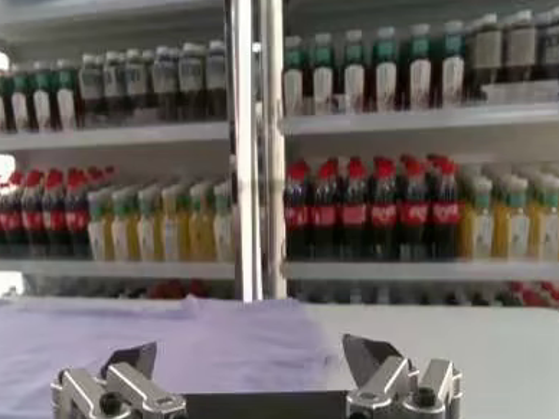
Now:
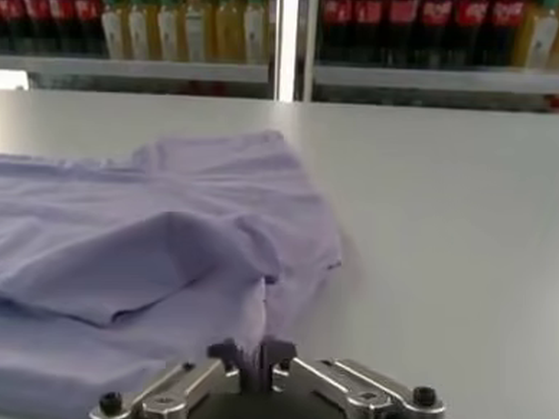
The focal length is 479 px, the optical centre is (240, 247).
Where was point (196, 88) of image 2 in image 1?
[175, 284]
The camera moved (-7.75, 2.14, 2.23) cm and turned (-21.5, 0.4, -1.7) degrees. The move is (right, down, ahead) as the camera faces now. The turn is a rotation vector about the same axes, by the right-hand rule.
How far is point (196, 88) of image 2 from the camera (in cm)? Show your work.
Same point in image 1: (175, 284)
Lens distortion: small
With the camera's turn undone = (175, 284) rotated by (21.5, -0.4, 1.7) degrees = (170, 98)
Disparity in x = 170 - 196 = -26 px
Pixels from centre = 170 - 240 = -70 px
Depth = (focal length * move right - pixels from centre * move ahead) / disparity = (479 * (-7.75) - (-70) * 2.23) / (-26) = (-3712.25 - (-156.1)) / (-26) = -3556.15 / (-26) = 136.8 cm
